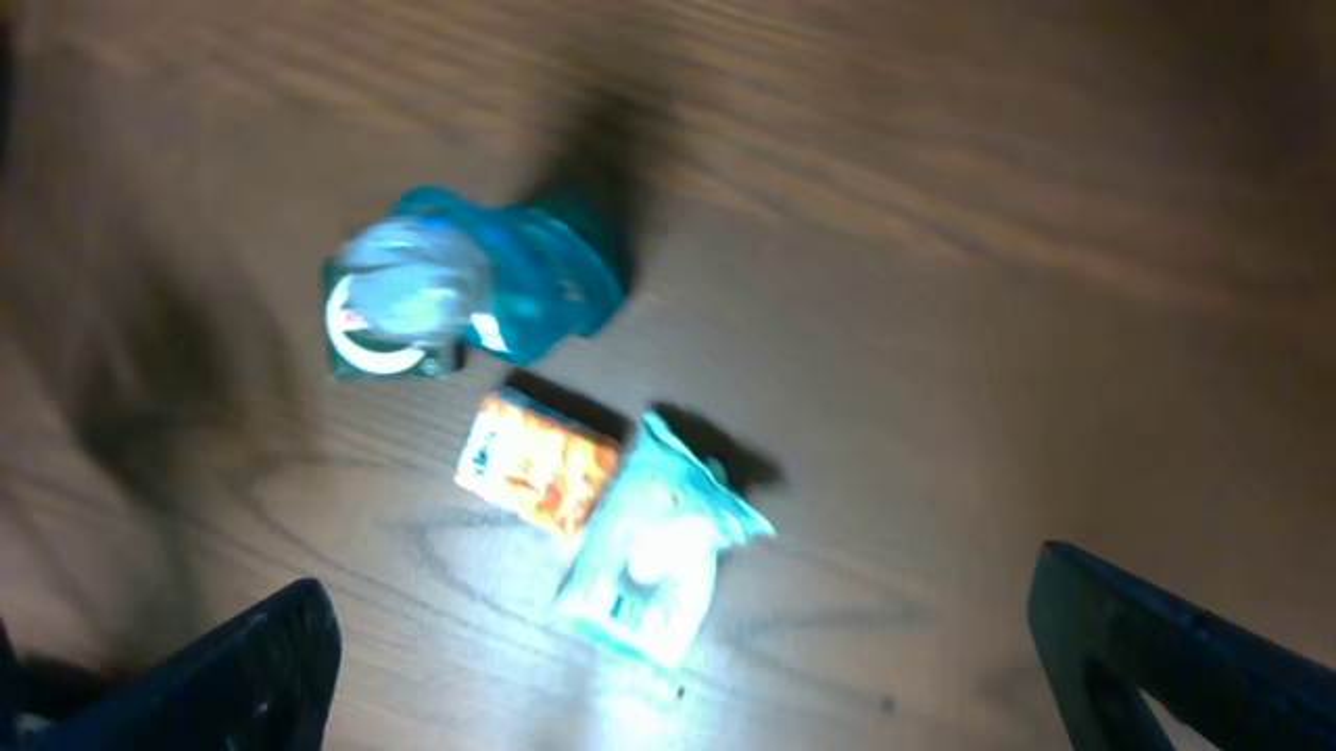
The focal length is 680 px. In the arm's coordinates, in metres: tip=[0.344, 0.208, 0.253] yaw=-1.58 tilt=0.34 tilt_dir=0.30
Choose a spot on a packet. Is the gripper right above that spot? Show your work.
Packet: at (671, 520)
Where the gripper would land: (720, 386)
Gap right in the picture ≈ -0.023 m
Gap up in the picture ≈ -0.066 m
Picture right, in the arm's axes = (cos(yaw), sin(yaw)) = (cos(-1.58), sin(-1.58)) = (-0.009, -1.000)
Picture up, in the arm's axes = (-sin(yaw), cos(yaw)) = (1.000, -0.009)
Move = gap right × picture right + gap up × picture up = -0.023 × (-0.009, -1.000) + (-0.066) × (1.000, -0.009) = (-0.066, 0.024) m
New position = tip + move = (0.344, 0.208) + (-0.066, 0.024) = (0.278, 0.232) m
Length of the move = √((-0.066)² + 0.024²) = 0.070 m
Lined up (within 0.02 m)? 0.070 ≥ 0.02, so no
